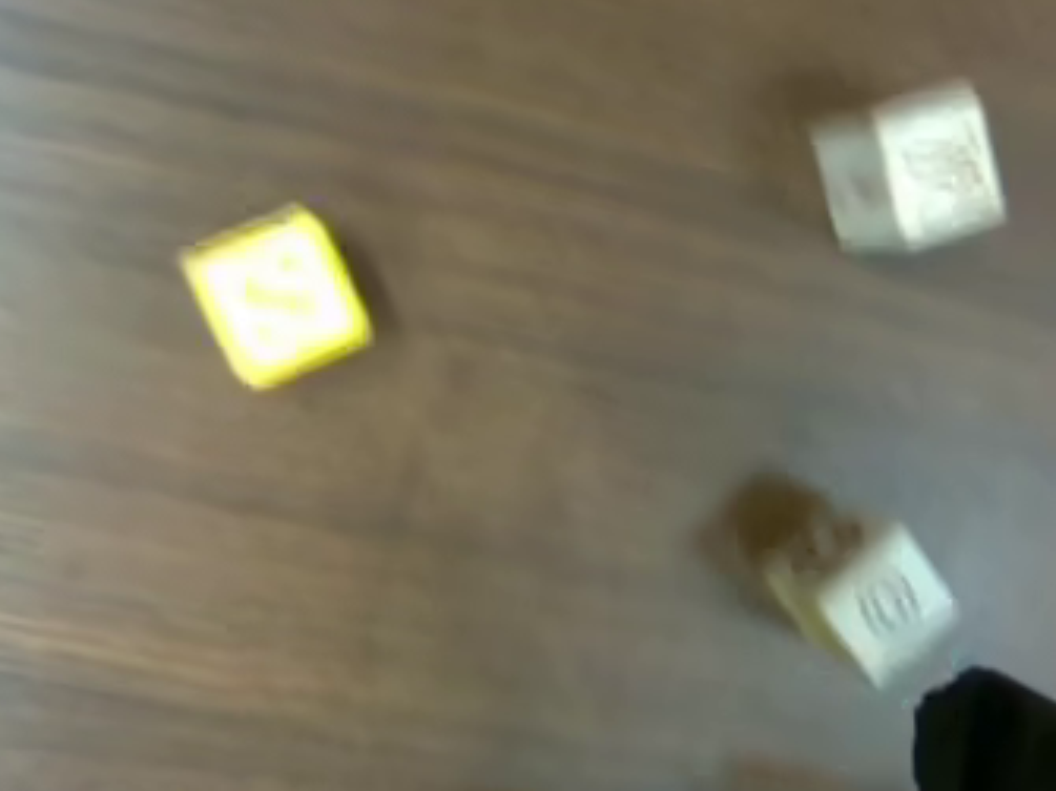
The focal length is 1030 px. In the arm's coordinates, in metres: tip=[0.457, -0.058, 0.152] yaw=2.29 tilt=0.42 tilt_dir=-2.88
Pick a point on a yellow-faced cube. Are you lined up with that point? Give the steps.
Yellow-faced cube: pixel (269, 278)
Going straight down, the gripper lands at: (318, 446)
Error right in the picture ~ -0.012 m
Error up in the picture ~ 0.041 m
Picture right, in the arm's axes = (cos(yaw), sin(yaw)) = (cos(2.29), sin(2.29)) = (-0.659, 0.752)
Picture up, in the arm's axes = (-sin(yaw), cos(yaw)) = (-0.752, -0.659)
Move = error right * picture right + error up * picture up = -0.012 * (-0.659, 0.752) + 0.041 * (-0.752, -0.659) = (-0.023, -0.036) m
Target = tip + move = (0.457, -0.058) + (-0.023, -0.036) = (0.434, -0.094) m
Length of the move = sqrt((-0.023)**2 + (-0.036)**2) = 0.043 m
Lined up (within 0.02 m)? 0.043 >= 0.02, so no
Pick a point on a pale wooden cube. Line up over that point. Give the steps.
Pale wooden cube: pixel (906, 155)
Going straight down, the gripper lands at: (318, 446)
Error right in the picture ~ 0.139 m
Error up in the picture ~ 0.072 m
Picture right, in the arm's axes = (cos(yaw), sin(yaw)) = (cos(2.29), sin(2.29)) = (-0.659, 0.752)
Picture up, in the arm's axes = (-sin(yaw), cos(yaw)) = (-0.752, -0.659)
Move = error right * picture right + error up * picture up = 0.139 * (-0.659, 0.752) + 0.072 * (-0.752, -0.659) = (-0.146, 0.057) m
Target = tip + move = (0.457, -0.058) + (-0.146, 0.057) = (0.311, -0.001) m
Length of the move = sqrt((-0.146)**2 + 0.057**2) = 0.157 m
Lined up to begin with (within 0.02 m)? 0.157 >= 0.02, so no
